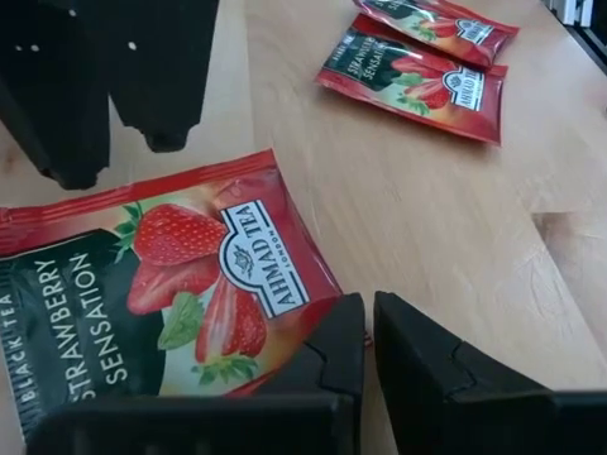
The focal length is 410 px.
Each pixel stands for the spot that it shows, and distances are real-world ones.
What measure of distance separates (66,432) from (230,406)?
15 mm

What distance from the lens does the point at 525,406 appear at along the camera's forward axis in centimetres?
3.8

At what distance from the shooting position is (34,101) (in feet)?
0.302

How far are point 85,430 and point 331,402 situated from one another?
22mm

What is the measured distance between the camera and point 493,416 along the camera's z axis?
4.4cm

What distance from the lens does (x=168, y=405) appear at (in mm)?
36

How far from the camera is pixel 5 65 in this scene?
8.6 centimetres

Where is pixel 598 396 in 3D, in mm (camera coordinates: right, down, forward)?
(26, 15, 34)

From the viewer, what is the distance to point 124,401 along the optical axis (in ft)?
0.120

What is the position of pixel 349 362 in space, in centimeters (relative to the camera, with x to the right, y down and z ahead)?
(0.8, 2.2, 6.7)

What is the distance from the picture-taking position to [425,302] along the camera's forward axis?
117 millimetres

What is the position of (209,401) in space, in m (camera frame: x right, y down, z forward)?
(-0.008, 0.015, 0.036)

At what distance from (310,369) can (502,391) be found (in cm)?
2.9

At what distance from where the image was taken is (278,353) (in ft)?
0.344

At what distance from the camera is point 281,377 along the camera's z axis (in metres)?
0.063
